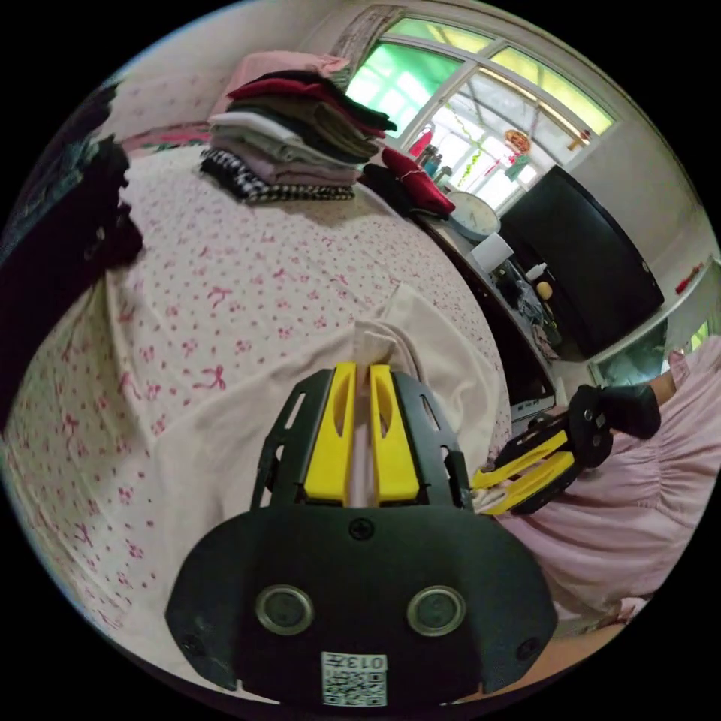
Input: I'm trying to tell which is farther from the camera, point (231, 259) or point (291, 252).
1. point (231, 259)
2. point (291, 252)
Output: 2.
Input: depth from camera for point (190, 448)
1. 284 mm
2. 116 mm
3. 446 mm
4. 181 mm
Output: 2.
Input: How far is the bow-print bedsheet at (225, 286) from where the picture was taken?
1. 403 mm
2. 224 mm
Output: 2.
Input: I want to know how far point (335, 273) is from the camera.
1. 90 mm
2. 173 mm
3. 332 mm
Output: 3.
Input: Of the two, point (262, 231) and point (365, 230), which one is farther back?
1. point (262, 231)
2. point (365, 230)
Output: 2.
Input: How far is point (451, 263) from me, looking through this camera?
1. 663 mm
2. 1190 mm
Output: 1.
